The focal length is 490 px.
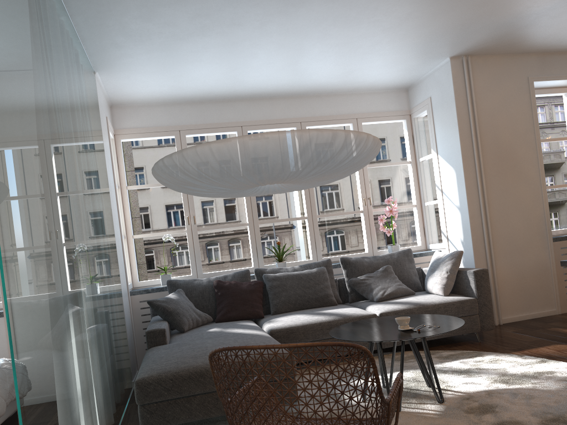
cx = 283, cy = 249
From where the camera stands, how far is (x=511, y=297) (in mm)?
5106

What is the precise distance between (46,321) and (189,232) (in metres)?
3.51

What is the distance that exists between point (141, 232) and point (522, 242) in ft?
192

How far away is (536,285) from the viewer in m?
5.17

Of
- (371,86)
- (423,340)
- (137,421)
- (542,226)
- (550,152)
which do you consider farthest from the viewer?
(550,152)

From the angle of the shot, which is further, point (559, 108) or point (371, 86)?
point (559, 108)

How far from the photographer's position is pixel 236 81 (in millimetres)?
4948

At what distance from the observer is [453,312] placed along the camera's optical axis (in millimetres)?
4321

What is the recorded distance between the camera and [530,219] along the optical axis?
204 inches

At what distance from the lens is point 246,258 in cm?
5972

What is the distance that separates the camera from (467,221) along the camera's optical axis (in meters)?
5.06

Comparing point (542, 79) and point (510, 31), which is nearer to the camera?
point (510, 31)

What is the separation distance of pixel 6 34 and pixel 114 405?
2297 millimetres

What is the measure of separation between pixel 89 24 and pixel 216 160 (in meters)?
1.75

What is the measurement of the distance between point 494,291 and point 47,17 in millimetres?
4549

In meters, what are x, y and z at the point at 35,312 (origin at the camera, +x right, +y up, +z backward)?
(-0.90, -0.23, -1.77)

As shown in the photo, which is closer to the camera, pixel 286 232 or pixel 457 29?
pixel 457 29

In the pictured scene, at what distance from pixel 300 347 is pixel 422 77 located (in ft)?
15.5

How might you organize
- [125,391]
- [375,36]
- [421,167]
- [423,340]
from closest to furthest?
[423,340], [125,391], [375,36], [421,167]

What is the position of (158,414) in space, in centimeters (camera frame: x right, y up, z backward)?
(-73, -96, -285)

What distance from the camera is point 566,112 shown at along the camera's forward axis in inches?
1029

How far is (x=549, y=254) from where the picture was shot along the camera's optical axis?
5209 mm

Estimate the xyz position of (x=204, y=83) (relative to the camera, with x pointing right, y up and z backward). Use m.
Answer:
(-0.79, 1.66, -4.92)
